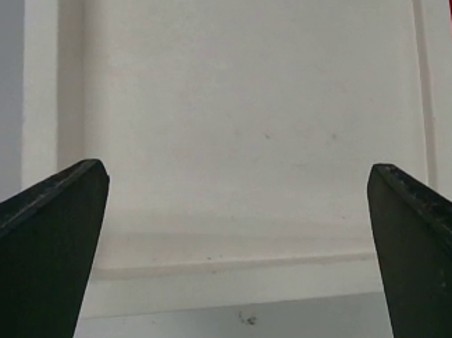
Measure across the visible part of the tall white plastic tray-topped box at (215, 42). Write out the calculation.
True size ≈ 19.5 cm
Opposite edges: (25, 42), (451, 42)
Apparent size = 451 − 25 = 426 px
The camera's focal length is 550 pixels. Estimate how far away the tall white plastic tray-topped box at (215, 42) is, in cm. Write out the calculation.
Depth = focal length × true size / apparent size = 550 × 19.5 / 426 = 25.2 cm
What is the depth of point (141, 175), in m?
0.251
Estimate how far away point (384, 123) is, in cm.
26.1
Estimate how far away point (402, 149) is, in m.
0.258
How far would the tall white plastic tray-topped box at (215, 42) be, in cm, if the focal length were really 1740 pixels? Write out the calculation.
Depth = focal length × true size / apparent size = 1740 × 19.5 / 426 = 79.6 cm
